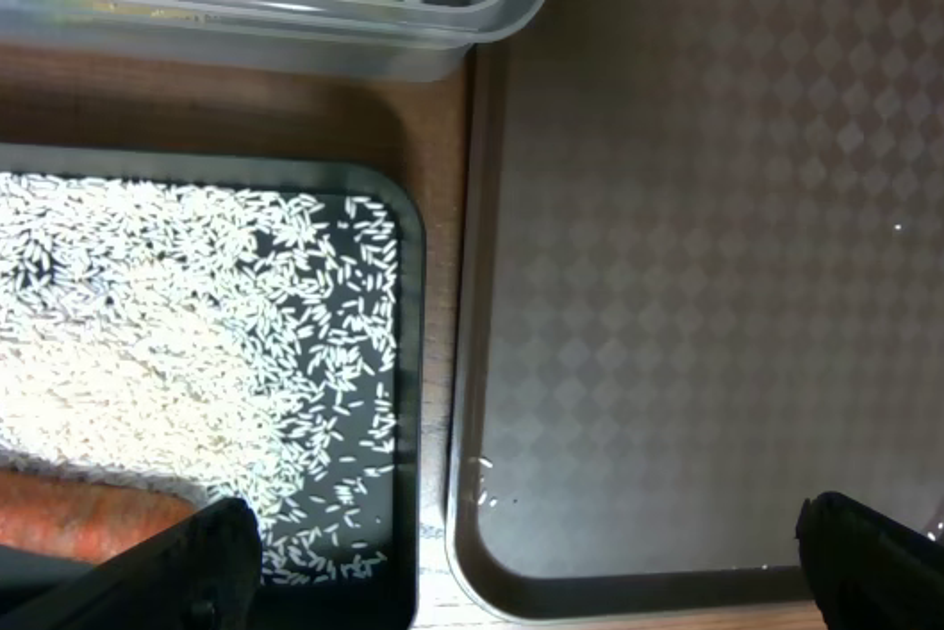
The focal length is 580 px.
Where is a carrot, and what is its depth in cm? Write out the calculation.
Position in the image: (59, 518)
Edges: (60, 558), (72, 482)
Size in pixels = sqrt((72 - 60)^2 + (558 - 482)^2) = 77 px
Real size ≈ 2.6 cm
Distance from the camera = focal length * real size / size in pixels = 580 * 2.6 / 77 = 19.6 cm
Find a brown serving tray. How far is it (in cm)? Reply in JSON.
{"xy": [777, 172], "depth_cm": 26.3}
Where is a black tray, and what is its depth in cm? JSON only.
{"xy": [348, 613], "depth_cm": 24.6}
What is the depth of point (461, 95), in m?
0.23
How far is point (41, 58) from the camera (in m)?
0.20
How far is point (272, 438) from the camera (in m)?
0.23
